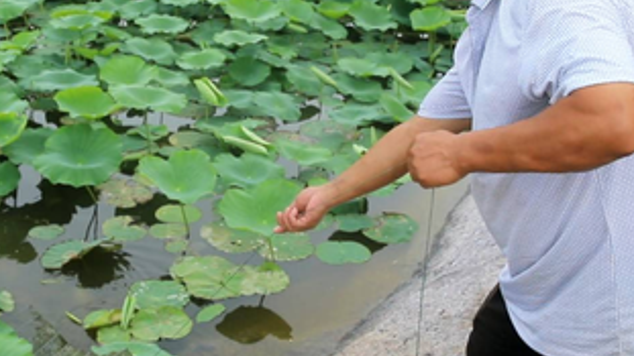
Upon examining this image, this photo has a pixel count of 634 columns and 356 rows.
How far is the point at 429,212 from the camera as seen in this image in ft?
11.5

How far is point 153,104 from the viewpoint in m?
3.29

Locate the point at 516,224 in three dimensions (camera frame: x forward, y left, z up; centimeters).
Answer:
(130, -30, -7)

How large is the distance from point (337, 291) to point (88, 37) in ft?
6.99

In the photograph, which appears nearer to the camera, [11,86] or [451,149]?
[451,149]

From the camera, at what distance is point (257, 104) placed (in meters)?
3.76

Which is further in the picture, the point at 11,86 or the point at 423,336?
the point at 11,86

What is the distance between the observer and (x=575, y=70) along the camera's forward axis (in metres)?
1.05

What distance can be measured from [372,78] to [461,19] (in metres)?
0.84

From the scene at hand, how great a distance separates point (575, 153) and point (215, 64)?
9.67 ft

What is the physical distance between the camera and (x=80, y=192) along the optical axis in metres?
3.32

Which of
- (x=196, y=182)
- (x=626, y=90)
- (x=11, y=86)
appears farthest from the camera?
(x=11, y=86)

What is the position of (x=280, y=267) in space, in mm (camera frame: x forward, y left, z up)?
(2983, 135, -319)

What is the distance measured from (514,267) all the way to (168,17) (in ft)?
11.0

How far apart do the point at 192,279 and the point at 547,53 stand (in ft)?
6.22

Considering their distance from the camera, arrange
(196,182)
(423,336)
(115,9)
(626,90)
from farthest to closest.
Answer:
(115,9), (196,182), (423,336), (626,90)

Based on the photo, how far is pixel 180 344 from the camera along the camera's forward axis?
2.60 metres

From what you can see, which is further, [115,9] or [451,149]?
[115,9]

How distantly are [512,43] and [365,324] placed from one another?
1725 mm

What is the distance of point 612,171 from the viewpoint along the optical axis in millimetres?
1176

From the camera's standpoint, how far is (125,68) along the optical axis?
3580mm

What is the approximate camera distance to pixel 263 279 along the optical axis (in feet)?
9.21

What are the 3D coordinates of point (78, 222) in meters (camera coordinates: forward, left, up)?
(3.16, 0.93, -0.18)
